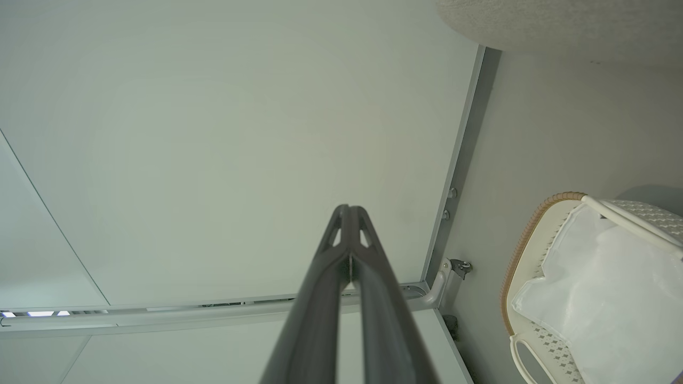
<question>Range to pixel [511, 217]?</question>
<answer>65.3 cm</answer>
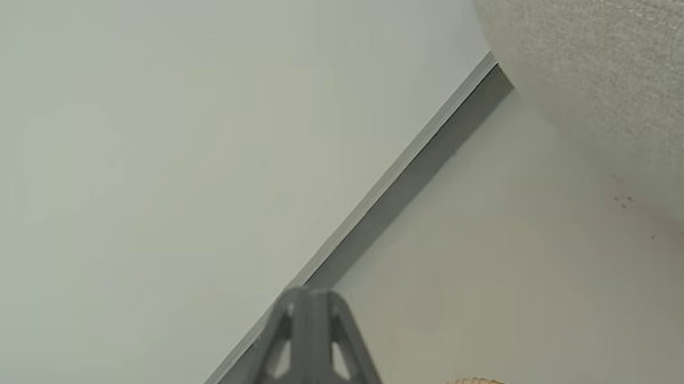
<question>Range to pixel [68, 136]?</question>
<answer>67.9 cm</answer>
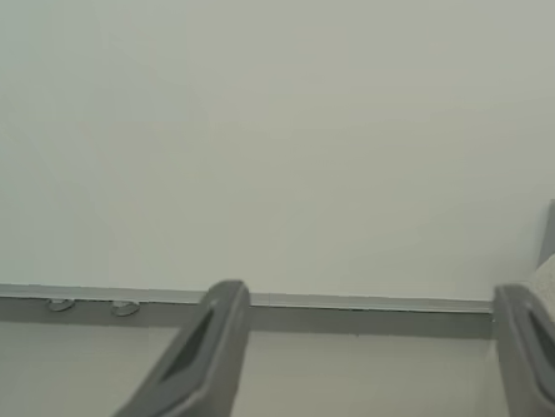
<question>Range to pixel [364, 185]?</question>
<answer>70.5 cm</answer>
